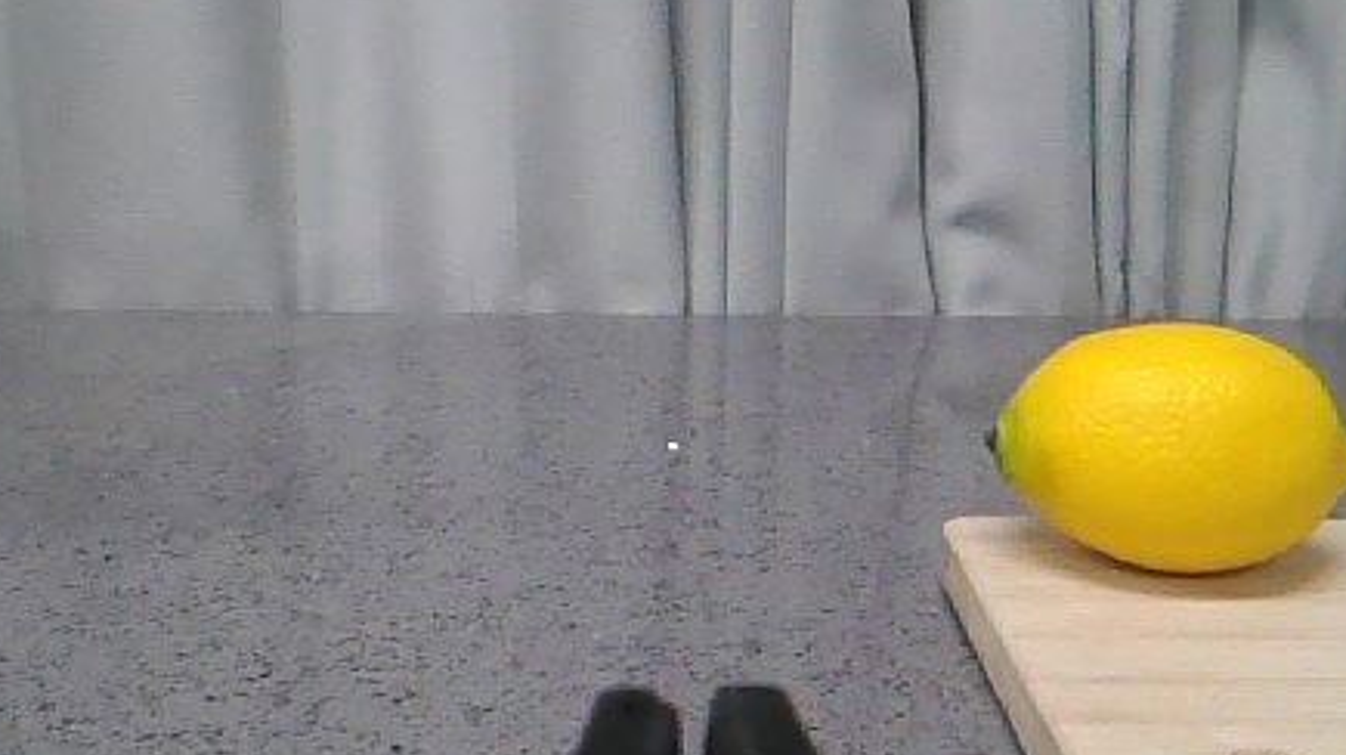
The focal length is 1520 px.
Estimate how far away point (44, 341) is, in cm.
67.8
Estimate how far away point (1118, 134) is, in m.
0.731
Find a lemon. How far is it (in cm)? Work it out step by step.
Pixel: (1183, 447)
Opposite edges: (1063, 351), (1302, 537)
Size in pixels = √((1302 − 1063)² + (537 − 351)²) = 303 px
Real size ≈ 7.5 cm
Depth = focal length × real size ÷ size in pixels = 1520 × 7.5 ÷ 303 = 37.6 cm
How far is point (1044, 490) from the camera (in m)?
0.396
